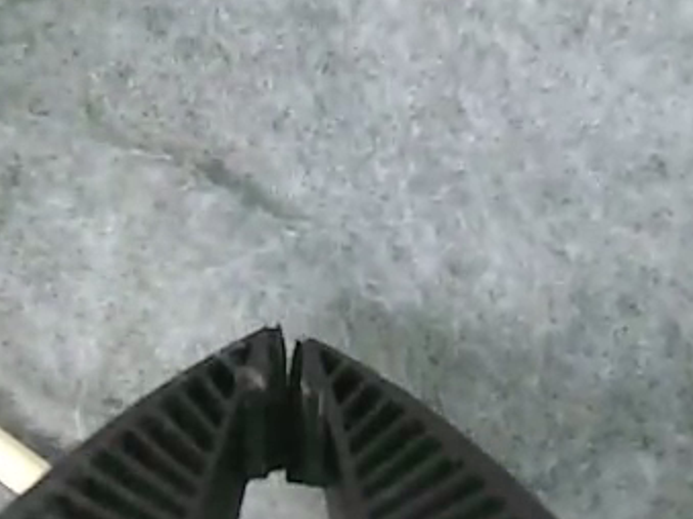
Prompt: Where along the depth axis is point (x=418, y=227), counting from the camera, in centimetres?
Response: 14

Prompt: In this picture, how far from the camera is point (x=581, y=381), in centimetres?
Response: 14

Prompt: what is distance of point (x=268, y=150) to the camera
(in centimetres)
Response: 15

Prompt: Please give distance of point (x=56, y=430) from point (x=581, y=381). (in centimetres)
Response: 8

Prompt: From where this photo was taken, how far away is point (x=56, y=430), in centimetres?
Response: 14

